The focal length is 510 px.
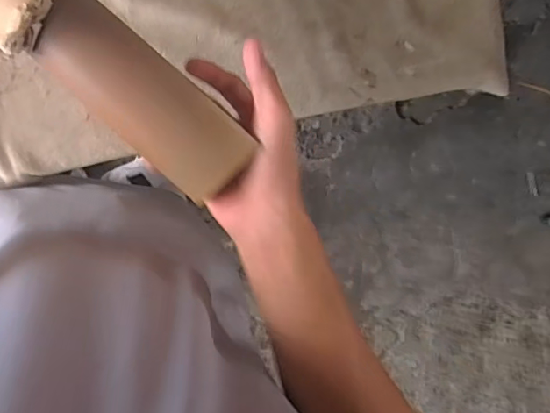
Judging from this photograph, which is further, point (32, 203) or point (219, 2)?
point (219, 2)

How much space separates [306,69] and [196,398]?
400 mm

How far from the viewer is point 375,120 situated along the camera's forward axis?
1.397 metres

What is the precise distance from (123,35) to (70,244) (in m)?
0.161

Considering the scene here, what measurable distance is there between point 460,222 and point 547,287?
305mm

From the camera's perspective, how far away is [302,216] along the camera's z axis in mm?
344

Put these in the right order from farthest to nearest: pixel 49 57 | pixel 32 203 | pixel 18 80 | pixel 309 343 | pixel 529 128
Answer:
pixel 529 128 → pixel 18 80 → pixel 32 203 → pixel 309 343 → pixel 49 57

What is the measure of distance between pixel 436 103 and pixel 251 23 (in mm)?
1009

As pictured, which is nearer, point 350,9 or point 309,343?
point 309,343

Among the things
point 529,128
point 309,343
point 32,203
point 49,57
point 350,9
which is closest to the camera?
point 49,57

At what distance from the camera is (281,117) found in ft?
1.097

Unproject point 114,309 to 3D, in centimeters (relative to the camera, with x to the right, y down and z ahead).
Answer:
(-9.8, 6.1, 30.8)

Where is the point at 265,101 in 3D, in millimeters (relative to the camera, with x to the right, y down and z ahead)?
(-7, -69, 332)

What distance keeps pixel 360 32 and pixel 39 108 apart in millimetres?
366

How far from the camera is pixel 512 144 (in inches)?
59.57

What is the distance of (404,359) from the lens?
1523mm

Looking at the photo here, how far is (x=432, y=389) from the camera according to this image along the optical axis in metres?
1.585

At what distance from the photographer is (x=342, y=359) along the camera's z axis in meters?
0.357

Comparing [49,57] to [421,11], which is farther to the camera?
[421,11]

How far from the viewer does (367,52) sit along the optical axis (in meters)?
0.580

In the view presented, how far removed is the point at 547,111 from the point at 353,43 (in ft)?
3.693

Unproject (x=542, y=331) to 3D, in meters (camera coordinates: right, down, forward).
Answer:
(0.719, 0.326, 1.648)

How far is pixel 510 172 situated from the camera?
152.5cm
